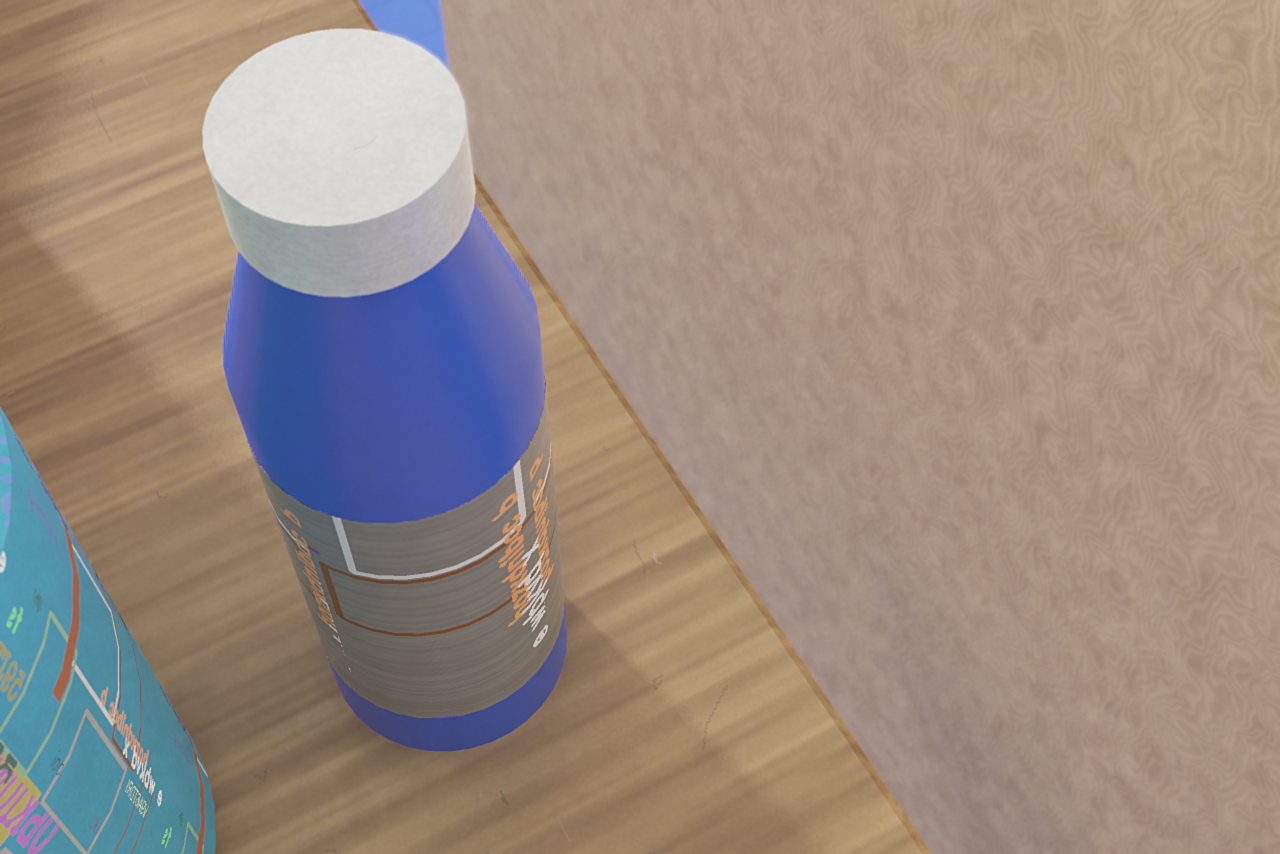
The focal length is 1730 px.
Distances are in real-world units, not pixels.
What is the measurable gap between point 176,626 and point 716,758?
101 millimetres

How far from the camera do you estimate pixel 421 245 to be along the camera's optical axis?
19.9 centimetres

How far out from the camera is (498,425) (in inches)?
8.93

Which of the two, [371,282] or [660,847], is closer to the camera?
[371,282]

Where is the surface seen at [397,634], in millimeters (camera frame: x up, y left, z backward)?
(-31, 37, -263)

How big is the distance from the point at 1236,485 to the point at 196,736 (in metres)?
0.406

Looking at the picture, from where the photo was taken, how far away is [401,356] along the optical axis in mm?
211

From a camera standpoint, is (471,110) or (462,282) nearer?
(462,282)

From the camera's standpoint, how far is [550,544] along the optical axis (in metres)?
0.271

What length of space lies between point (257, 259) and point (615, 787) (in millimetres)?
134

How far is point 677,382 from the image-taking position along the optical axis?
111.7 cm

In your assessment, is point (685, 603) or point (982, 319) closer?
point (685, 603)

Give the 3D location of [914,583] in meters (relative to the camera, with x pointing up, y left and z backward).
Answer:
(-0.081, -0.142, -0.899)

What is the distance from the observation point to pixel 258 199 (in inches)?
7.56

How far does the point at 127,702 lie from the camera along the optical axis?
239mm

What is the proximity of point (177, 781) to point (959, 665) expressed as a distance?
0.673 m

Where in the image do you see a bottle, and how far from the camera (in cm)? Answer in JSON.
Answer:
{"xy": [390, 385], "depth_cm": 21.3}

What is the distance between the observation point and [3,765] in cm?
20.3
